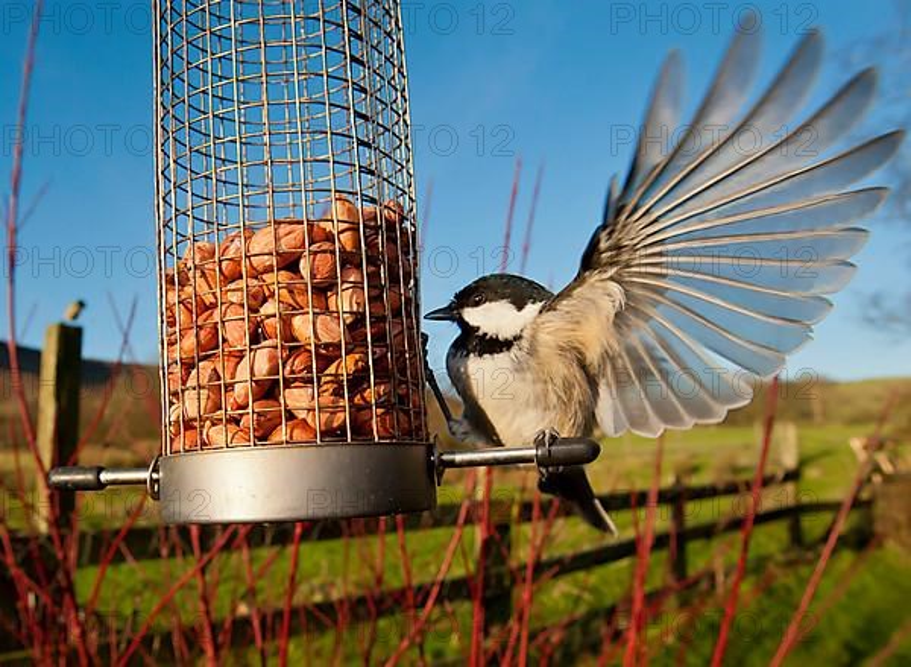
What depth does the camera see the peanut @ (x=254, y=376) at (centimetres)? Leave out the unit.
30
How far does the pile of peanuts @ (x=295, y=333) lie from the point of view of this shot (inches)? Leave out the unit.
12
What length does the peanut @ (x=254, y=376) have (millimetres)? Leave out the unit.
16
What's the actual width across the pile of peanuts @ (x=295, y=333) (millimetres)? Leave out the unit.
60
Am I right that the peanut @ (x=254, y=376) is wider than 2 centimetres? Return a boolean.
false
